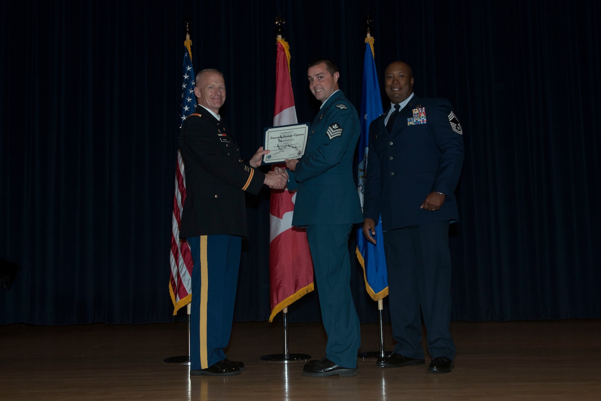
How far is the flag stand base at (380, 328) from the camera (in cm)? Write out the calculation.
Opposite edges: (383, 299), (361, 358)
Real span ≈ 40.5 cm
Span in the image = √((383 - 361)² + (358 - 299)²) = 63 px
Focal length ≈ 500 px
Distance from the camera = focal length · real span / span in the image = 500 · 40.5 / 63 = 321.4 cm
